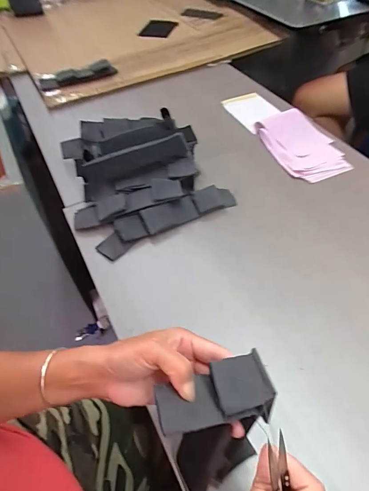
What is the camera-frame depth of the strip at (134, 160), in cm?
62.2
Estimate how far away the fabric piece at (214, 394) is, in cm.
28.0
